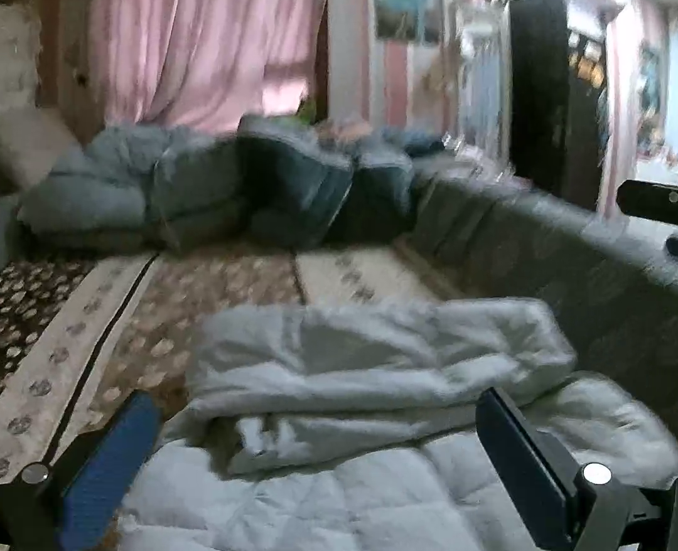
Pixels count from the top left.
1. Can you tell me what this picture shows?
A pale quilted item lies partly folded between two gripper fingers in a room with patterned floor covering, grey cushions or bedding, and a pink curtain.
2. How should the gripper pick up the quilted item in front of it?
Grip it gently by the thick folded layers and lift slowly so it doesn't unfold.
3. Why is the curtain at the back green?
It isn't green; it's pink.
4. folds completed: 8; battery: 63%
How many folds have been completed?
8 folds
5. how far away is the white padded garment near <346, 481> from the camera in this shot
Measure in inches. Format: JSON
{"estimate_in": 12.7}
